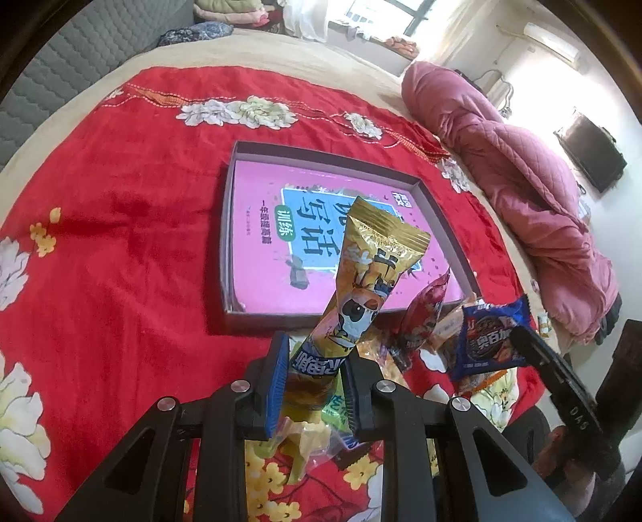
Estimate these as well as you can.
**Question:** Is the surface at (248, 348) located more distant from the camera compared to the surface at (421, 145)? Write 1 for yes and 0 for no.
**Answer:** 0

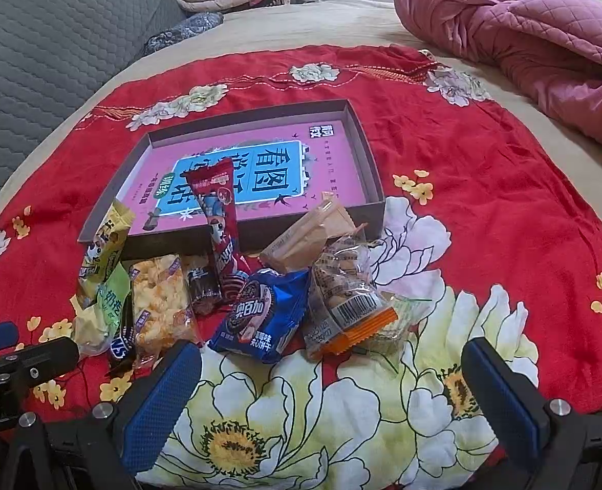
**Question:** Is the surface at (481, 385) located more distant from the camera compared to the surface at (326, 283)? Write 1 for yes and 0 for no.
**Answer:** 0

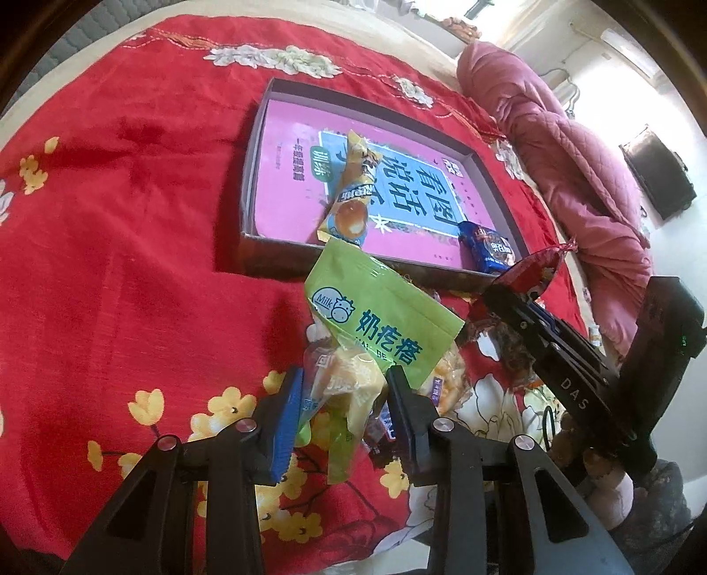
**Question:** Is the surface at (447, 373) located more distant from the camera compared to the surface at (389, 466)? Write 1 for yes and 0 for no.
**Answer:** 1

